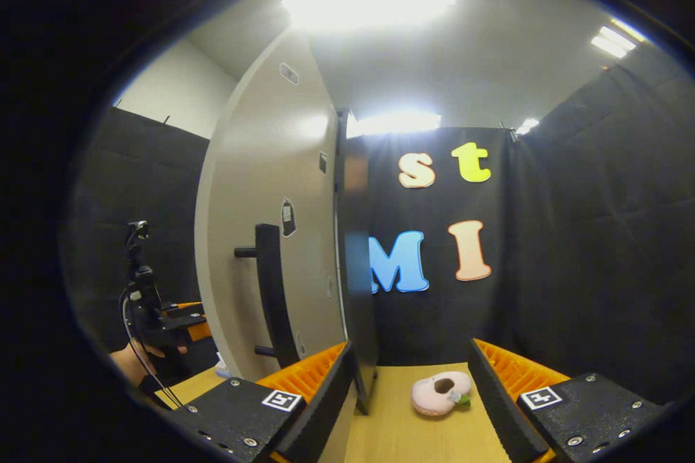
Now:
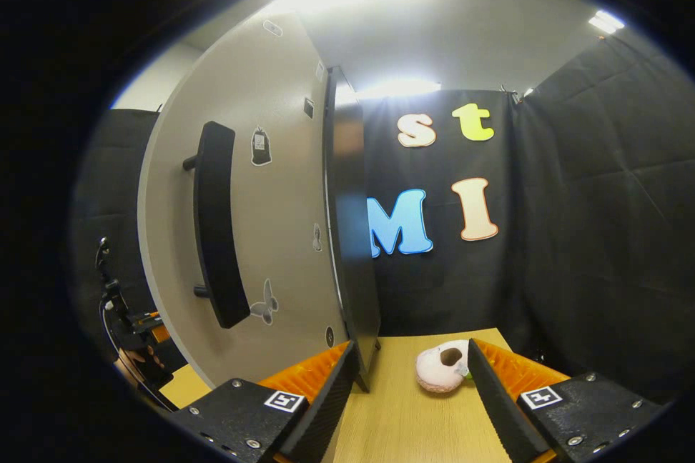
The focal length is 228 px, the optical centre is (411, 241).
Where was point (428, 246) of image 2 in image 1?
[424, 285]
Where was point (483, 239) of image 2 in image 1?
[477, 279]
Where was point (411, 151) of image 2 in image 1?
[411, 191]
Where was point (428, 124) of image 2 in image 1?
[428, 164]
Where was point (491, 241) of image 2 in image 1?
[484, 281]
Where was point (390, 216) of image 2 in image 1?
[389, 255]
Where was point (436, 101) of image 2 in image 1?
[436, 139]
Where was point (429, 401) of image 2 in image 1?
[423, 423]
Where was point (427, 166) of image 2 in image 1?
[426, 207]
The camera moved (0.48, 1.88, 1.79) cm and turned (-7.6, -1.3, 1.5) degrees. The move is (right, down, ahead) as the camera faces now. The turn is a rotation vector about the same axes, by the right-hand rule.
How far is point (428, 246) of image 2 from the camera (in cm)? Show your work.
Same point in image 1: (424, 285)
Lens distortion: too large to triangulate
Depth ≈ 29.5 cm
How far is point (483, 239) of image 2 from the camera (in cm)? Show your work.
Same point in image 1: (477, 279)
Lens distortion: small
Without the rotation = (477, 279) rotated by (7.6, 1.3, -1.5) degrees = (482, 247)
Shift in y = 247 - 239 = 8 px, too small to triangulate
Depth ≈ 29.1 cm
